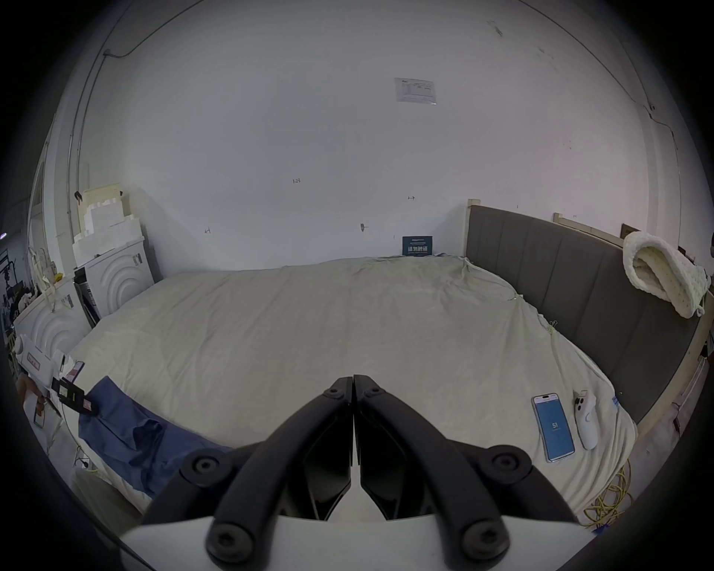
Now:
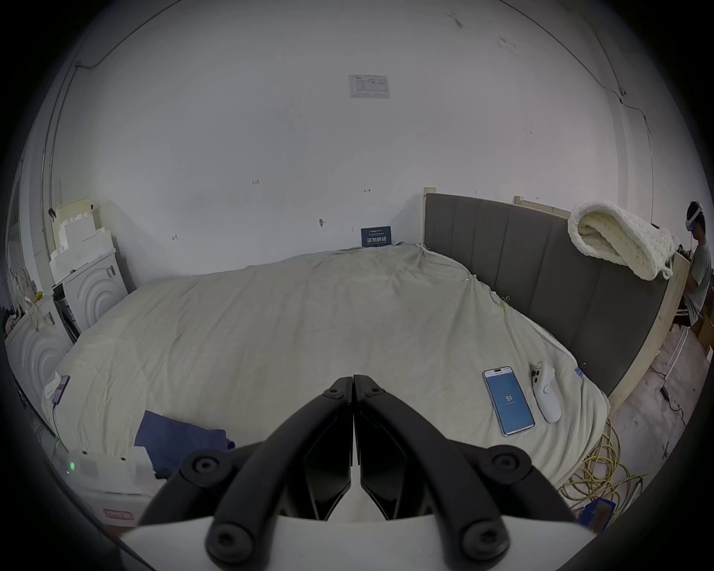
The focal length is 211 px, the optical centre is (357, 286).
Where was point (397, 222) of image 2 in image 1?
[439, 232]
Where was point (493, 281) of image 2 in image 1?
[540, 304]
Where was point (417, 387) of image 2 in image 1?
[471, 412]
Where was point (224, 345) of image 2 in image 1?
[261, 351]
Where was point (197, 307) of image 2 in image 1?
[229, 306]
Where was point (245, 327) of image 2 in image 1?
[285, 334]
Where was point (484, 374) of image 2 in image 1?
[533, 400]
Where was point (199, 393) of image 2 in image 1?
[233, 404]
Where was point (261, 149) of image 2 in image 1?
[304, 148]
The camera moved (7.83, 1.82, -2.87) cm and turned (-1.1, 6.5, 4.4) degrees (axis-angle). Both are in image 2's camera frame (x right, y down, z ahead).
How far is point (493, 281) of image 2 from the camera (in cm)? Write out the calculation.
Match in image 1: (540, 304)
Lens distortion: too large to triangulate
Depth: about 60.0 cm
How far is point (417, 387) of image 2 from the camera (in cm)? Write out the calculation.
Match in image 1: (471, 412)
Lens distortion: too large to triangulate
Depth: about 36.9 cm
